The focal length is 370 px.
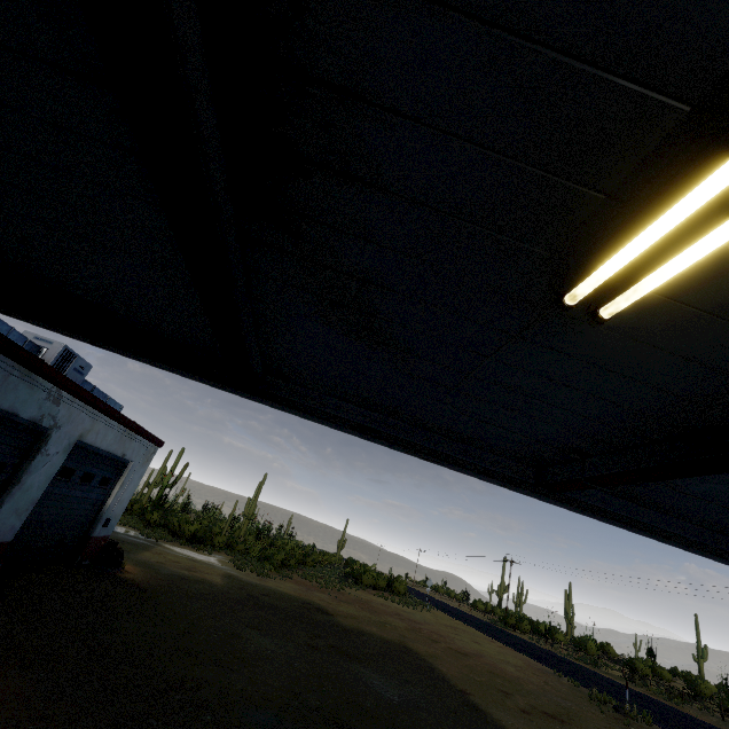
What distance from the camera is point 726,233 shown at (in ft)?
3.88

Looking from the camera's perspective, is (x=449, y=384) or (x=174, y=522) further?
(x=174, y=522)

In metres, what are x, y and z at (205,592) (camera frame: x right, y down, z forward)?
(-6.14, 8.80, 14.17)

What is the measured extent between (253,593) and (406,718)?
1151cm

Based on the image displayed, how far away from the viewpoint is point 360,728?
6978 mm

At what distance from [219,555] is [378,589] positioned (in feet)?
57.7

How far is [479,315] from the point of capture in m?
2.22

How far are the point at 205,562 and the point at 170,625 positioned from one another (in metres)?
14.9

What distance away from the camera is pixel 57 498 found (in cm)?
942

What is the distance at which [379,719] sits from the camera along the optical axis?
7658mm

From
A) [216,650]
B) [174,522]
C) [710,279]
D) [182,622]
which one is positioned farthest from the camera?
[174,522]

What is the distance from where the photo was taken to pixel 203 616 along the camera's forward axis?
35.8 ft

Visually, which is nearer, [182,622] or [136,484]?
[182,622]

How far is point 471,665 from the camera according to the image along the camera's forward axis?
1637cm

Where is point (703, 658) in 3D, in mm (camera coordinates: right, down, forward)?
(53033, 46058, 57429)

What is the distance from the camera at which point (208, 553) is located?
1115 inches

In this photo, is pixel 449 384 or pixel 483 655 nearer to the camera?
pixel 449 384

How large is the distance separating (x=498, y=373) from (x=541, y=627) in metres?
64.3

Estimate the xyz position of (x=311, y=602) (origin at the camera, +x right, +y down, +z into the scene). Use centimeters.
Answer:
(-294, 1310, 2018)

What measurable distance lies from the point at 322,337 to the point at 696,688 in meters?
51.4

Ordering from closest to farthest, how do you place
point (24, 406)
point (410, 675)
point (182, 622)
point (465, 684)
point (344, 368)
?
point (344, 368)
point (24, 406)
point (182, 622)
point (410, 675)
point (465, 684)

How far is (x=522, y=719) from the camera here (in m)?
10.9

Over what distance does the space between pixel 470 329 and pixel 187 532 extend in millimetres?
32487
